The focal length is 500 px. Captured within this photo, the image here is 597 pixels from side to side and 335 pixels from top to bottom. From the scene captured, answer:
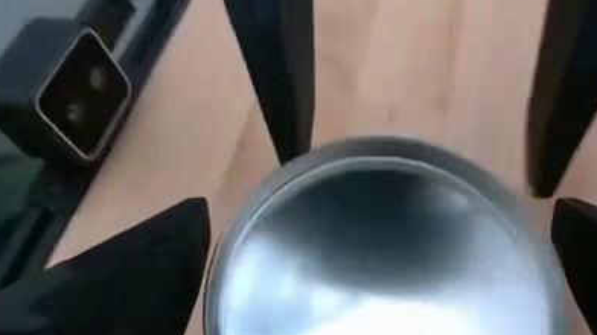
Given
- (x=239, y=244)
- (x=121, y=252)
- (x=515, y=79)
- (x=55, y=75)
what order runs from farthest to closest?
(x=515, y=79) → (x=55, y=75) → (x=239, y=244) → (x=121, y=252)

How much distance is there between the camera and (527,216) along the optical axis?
0.315 ft

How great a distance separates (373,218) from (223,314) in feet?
0.112

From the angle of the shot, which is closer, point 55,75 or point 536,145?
point 536,145

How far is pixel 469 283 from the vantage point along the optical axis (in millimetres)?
95

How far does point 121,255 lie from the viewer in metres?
0.079

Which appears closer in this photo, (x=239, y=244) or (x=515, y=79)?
(x=239, y=244)

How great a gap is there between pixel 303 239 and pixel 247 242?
0.037 feet

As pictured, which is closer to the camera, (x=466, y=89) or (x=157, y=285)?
(x=157, y=285)

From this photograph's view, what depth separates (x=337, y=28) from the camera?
0.836 feet

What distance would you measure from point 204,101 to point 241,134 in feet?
0.089

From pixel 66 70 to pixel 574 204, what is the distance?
7.06 inches

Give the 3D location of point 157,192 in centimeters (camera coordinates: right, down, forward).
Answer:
(-5.9, 1.0, 21.7)

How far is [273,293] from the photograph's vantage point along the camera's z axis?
99 mm

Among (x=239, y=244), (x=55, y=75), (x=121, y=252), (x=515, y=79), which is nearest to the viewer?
(x=121, y=252)

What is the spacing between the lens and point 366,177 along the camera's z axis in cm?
10.2

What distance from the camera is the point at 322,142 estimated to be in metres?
0.222

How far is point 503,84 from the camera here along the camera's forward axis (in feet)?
0.751

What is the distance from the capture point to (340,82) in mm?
237

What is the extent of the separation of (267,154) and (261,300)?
0.127 metres

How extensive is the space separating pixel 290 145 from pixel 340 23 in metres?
0.162

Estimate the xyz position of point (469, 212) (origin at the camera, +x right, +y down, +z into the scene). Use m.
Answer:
(0.035, 0.009, 0.098)

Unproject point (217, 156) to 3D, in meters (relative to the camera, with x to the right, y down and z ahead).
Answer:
(-0.035, -0.005, 0.223)
